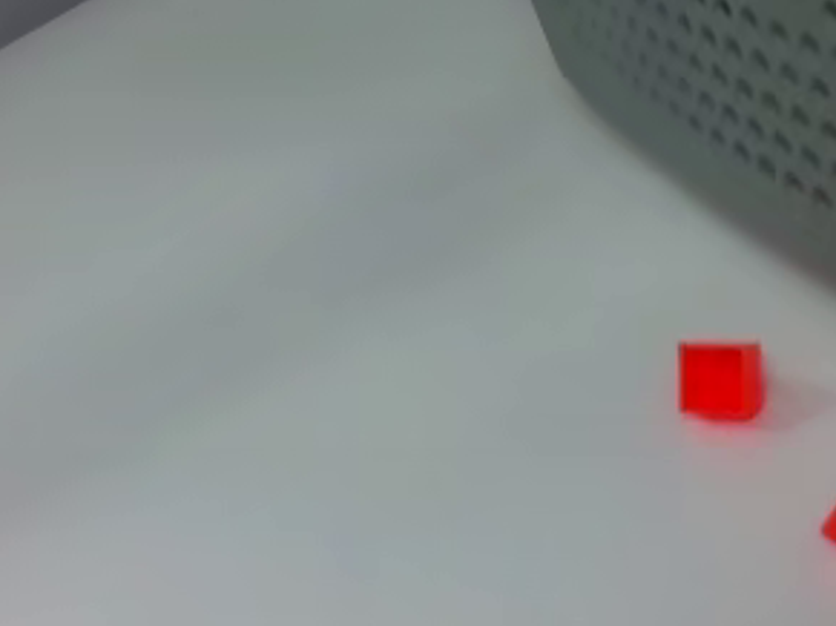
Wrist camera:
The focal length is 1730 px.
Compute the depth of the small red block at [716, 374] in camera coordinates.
The depth is 38.7 cm.
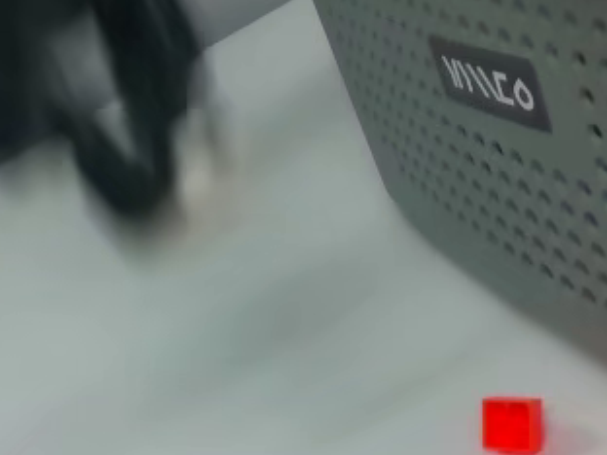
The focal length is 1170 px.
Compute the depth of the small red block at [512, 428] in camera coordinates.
The depth is 36.3 cm.
